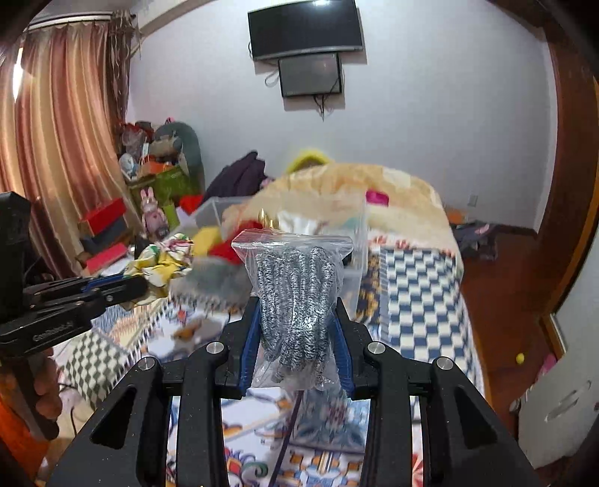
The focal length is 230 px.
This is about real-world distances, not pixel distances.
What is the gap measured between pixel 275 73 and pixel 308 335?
66.65 inches

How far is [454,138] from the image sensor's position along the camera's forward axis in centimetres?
117.9

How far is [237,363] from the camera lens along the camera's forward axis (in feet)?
0.23

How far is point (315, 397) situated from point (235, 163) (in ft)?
3.59

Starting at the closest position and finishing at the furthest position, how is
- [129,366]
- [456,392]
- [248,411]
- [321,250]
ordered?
1. [456,392]
2. [321,250]
3. [248,411]
4. [129,366]

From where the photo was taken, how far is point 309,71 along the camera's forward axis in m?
1.15

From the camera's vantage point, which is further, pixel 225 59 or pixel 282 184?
pixel 225 59

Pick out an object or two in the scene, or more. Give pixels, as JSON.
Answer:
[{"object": "clear zip bag", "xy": [292, 239]}]

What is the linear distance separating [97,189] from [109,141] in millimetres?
431

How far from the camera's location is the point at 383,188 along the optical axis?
2.495 feet

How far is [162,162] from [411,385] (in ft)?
6.65

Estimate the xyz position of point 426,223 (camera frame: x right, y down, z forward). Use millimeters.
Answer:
(417, -76, 628)

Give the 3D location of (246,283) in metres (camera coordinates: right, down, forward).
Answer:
(-0.049, 0.038, 0.243)

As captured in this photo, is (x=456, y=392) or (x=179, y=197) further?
(x=179, y=197)

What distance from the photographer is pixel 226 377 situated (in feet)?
0.21

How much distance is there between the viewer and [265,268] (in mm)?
126

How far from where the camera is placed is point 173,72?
52.02 inches

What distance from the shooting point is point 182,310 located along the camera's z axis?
279 mm
